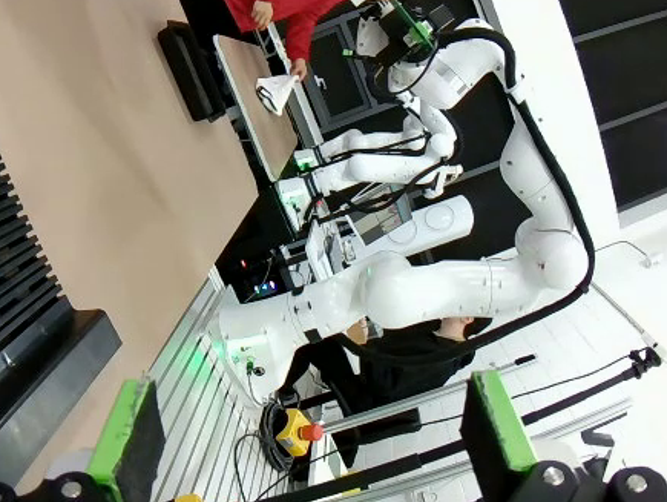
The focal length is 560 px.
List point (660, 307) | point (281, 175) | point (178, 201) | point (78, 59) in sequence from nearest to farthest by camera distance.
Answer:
1. point (78, 59)
2. point (178, 201)
3. point (281, 175)
4. point (660, 307)

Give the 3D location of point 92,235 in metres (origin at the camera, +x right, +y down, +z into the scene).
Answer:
(-0.215, -0.013, 0.466)

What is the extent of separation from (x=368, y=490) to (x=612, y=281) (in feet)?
13.344

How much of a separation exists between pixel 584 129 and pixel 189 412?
16.099 feet

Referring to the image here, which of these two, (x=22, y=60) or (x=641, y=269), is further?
(x=641, y=269)

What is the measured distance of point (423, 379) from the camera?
2.628 m

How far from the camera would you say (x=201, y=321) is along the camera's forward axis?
3.290 ft

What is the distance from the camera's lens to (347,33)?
15.686 ft

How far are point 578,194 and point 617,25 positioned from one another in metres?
1.693

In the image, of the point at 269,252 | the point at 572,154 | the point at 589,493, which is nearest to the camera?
the point at 589,493

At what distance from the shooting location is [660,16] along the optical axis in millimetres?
4459

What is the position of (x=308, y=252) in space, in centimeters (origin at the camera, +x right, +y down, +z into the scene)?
(-9.6, 0.6, 219.1)

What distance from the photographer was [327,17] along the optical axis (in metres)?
4.755

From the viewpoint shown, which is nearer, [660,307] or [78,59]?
[78,59]

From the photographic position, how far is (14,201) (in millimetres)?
330

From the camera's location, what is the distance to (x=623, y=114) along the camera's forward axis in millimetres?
4847

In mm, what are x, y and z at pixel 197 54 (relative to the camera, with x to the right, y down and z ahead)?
(-250, -360, 957)

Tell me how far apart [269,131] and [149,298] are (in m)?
1.883

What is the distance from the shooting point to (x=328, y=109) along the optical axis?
16.512ft

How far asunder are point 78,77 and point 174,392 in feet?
1.612

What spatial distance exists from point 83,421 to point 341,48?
4.897 m

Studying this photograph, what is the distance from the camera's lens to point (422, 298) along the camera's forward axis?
1005 millimetres

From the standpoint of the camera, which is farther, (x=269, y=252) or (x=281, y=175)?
(x=281, y=175)
